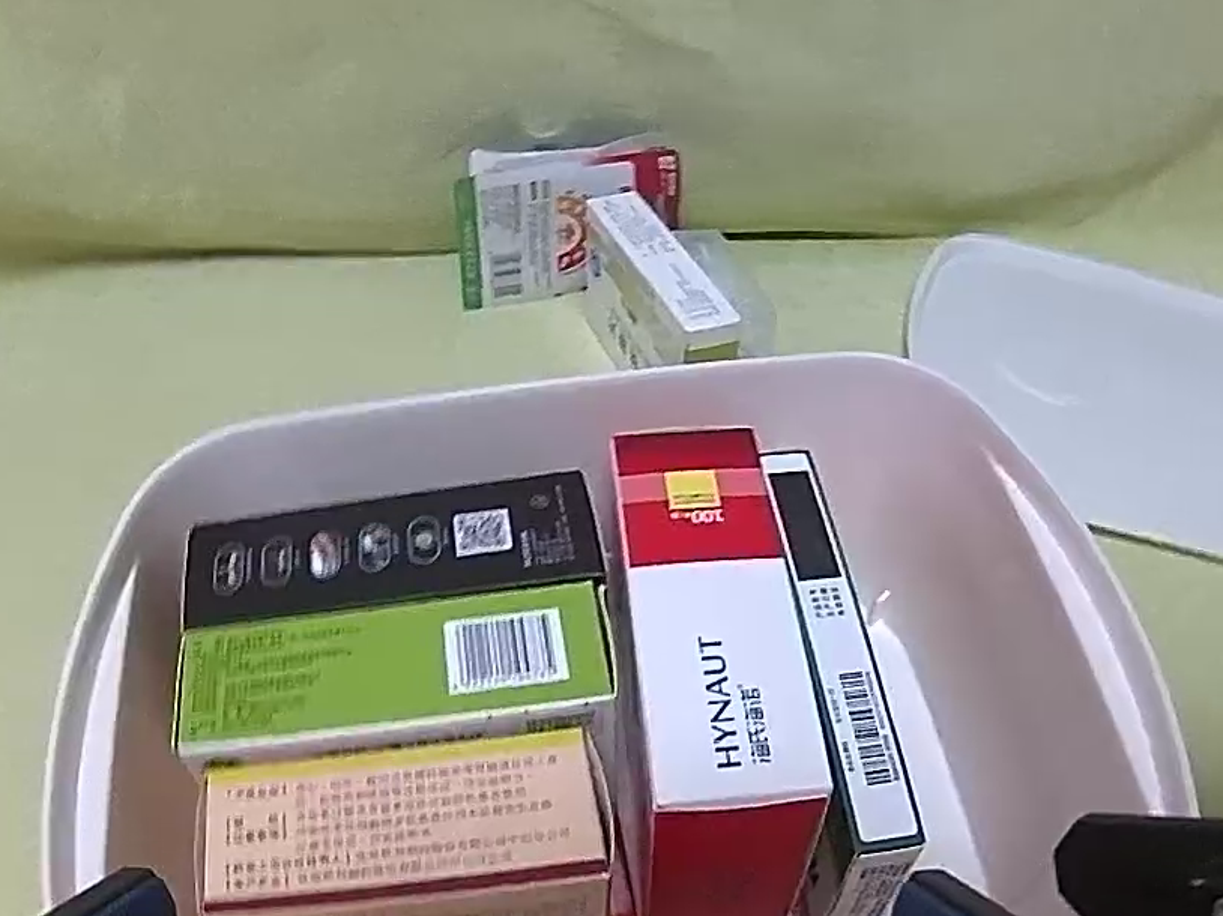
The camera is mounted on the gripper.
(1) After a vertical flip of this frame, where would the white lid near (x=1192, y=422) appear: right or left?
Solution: right
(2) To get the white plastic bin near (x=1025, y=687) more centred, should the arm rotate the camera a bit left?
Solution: no
